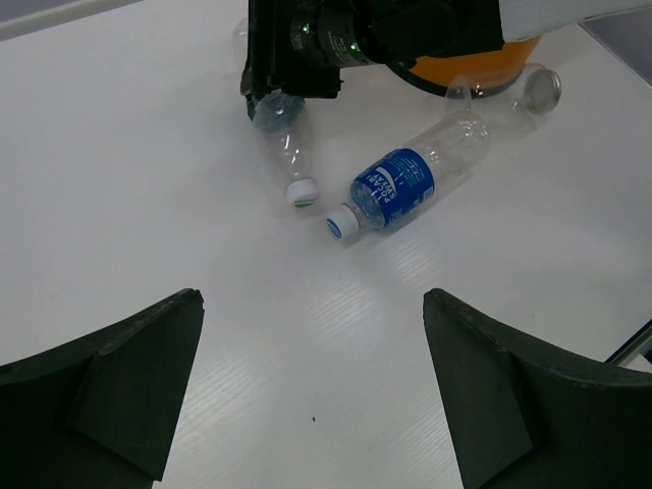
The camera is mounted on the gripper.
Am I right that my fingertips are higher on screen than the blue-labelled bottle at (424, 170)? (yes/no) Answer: No.
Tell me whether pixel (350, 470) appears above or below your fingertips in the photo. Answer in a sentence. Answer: Pixel (350, 470) appears below the fingertips in the photo.
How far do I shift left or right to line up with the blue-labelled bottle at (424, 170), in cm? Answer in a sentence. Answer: To line the gripper up with the blue-labelled bottle at (424, 170), it needs to move 10.4 cm right.
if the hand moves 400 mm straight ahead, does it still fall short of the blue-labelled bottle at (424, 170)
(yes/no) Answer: No
